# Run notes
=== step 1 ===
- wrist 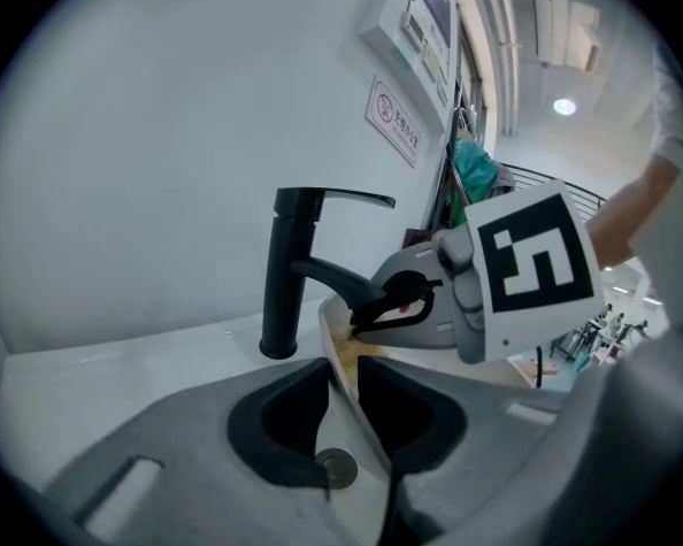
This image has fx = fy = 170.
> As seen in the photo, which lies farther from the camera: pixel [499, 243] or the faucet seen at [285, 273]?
The faucet seen at [285, 273].
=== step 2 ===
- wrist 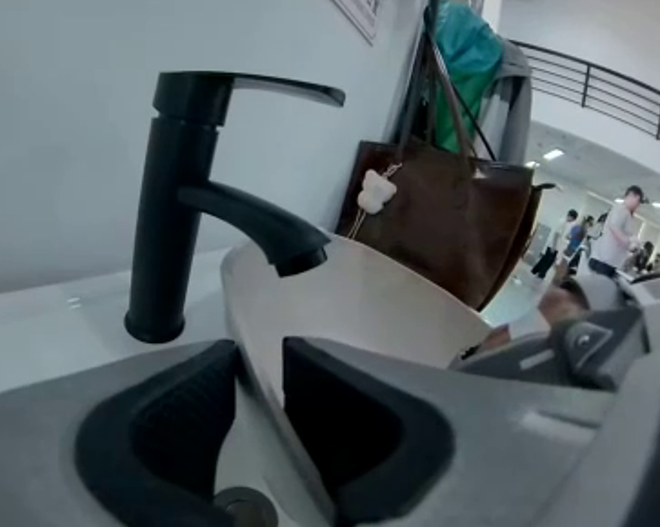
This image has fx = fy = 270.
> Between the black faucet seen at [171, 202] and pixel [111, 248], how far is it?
14.1cm.
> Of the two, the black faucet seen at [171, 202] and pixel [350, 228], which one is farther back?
Pixel [350, 228].
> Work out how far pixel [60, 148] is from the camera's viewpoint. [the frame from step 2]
12.6cm.
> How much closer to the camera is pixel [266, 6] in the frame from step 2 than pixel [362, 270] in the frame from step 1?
22.6cm.
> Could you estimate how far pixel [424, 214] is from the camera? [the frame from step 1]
55.7cm.
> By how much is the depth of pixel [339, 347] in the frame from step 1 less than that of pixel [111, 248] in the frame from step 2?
3.8cm.
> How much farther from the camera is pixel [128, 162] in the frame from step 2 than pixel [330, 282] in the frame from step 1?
5.0cm.
